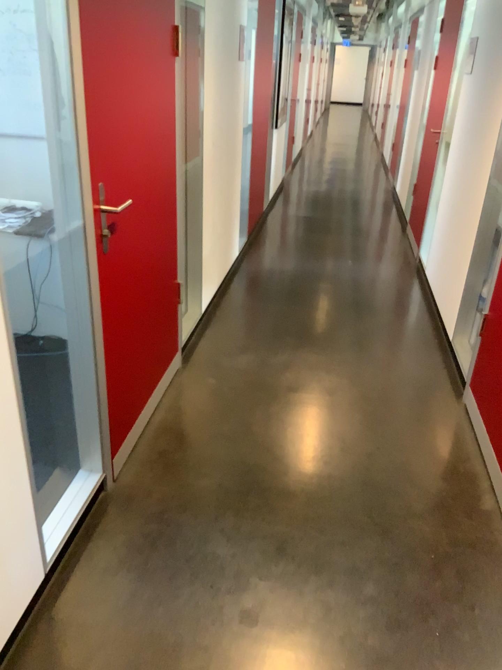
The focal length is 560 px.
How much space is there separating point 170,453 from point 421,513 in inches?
41.0

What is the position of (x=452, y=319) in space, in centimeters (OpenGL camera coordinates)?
(119, 5, -330)

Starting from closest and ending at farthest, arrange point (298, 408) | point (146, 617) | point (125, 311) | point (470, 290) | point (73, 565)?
point (146, 617), point (73, 565), point (125, 311), point (298, 408), point (470, 290)

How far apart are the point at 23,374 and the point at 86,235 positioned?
70 cm

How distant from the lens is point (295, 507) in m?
2.13

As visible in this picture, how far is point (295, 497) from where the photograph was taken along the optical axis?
2.18 meters

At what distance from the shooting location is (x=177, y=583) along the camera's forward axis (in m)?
1.79

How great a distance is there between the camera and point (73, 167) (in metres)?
1.66

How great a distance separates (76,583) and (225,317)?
218cm

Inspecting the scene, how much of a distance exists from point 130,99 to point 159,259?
0.66m

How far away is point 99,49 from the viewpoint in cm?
169

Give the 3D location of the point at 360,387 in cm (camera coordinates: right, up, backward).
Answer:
(59, -32, -297)

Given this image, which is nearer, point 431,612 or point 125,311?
point 431,612

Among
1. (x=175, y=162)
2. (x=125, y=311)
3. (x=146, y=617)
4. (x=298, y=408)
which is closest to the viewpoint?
(x=146, y=617)

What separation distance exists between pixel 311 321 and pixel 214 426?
1.36m

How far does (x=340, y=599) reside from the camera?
1.76 metres

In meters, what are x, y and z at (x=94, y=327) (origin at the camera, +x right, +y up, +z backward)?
(-0.51, 0.00, -1.85)

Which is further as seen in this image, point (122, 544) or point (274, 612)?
point (122, 544)

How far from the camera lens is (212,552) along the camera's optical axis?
1.91 m

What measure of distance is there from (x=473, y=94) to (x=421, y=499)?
8.31ft

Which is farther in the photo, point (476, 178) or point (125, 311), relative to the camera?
point (476, 178)

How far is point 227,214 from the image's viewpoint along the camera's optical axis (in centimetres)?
399

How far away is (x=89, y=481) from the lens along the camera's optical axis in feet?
6.57
